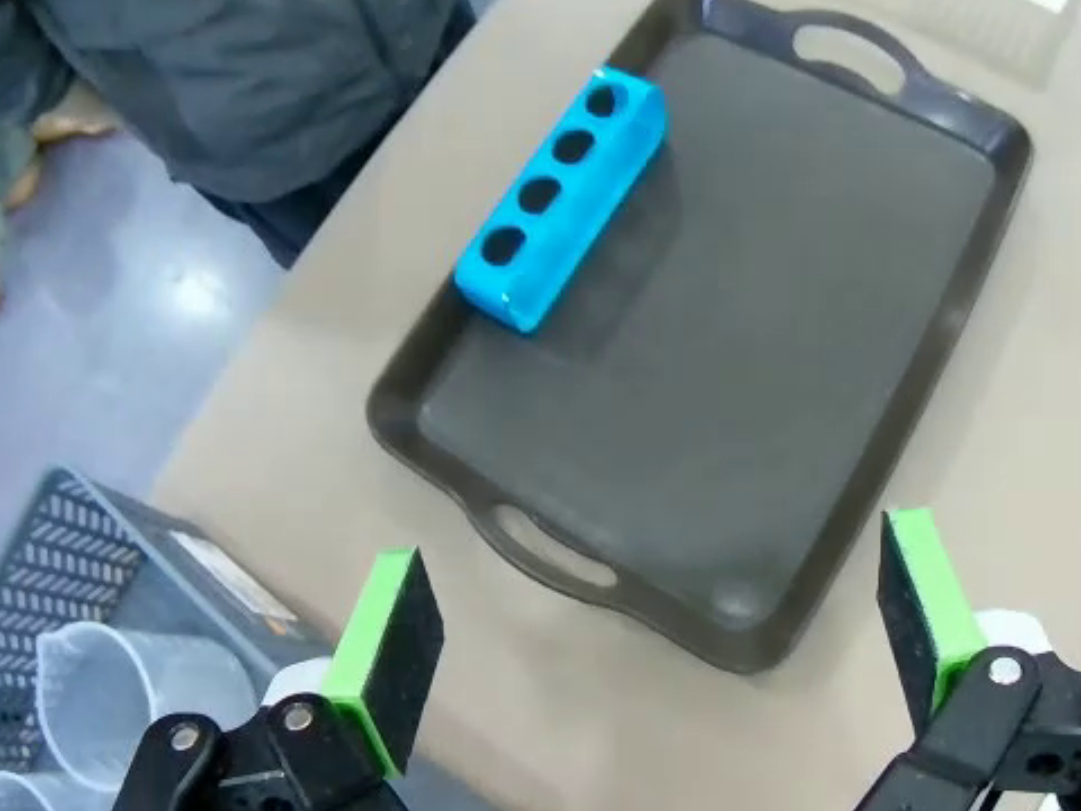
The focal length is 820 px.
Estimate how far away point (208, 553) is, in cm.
46.3
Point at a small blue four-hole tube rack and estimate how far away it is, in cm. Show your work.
Pixel: (546, 221)
Opposite edges: (485, 312), (642, 79)
Size in pixels = sqrt((642 - 485)**2 + (312 - 79)**2) = 281 px
Physical size ~ 17.5 cm
Distance = focal length * physical size / size in pixels = 820 * 17.5 / 281 = 51.1 cm
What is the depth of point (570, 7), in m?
0.607
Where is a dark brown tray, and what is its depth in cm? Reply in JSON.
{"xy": [701, 422], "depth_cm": 47.3}
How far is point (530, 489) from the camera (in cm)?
47.7
